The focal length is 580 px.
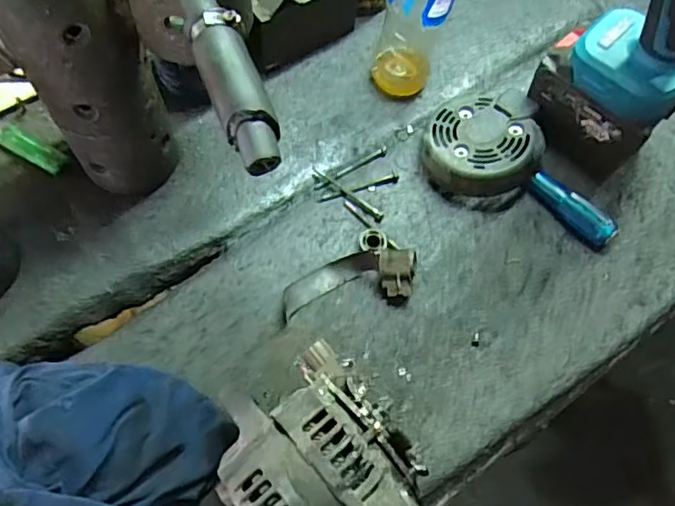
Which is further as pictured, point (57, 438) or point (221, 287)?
point (221, 287)

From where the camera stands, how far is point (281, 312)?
51.9 centimetres

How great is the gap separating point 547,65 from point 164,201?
0.38 meters

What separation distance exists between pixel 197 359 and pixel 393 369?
172 mm

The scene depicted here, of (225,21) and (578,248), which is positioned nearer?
(225,21)

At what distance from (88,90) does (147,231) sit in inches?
5.94

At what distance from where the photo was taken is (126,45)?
1.379 feet

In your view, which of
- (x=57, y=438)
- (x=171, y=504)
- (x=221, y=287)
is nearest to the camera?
(x=57, y=438)

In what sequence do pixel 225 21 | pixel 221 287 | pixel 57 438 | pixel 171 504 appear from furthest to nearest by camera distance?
pixel 221 287, pixel 171 504, pixel 57 438, pixel 225 21

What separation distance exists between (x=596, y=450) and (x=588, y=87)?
1.09 m

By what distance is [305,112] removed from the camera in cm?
60.2

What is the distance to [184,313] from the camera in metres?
0.51

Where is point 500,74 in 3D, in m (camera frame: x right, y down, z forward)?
(0.178, -0.196, 0.629)

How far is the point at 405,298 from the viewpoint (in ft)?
1.69

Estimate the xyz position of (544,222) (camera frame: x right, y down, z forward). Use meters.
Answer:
(0.200, -0.030, 0.557)

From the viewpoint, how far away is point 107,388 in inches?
16.36

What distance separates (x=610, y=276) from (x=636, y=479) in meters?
0.99

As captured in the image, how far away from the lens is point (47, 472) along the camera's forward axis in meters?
0.39

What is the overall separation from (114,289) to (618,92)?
0.47 meters

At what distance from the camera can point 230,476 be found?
363 mm

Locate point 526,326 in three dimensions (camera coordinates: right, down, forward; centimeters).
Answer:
(16.9, 6.5, 51.3)

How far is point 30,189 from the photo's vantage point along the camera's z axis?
550 millimetres

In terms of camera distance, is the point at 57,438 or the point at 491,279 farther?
the point at 491,279
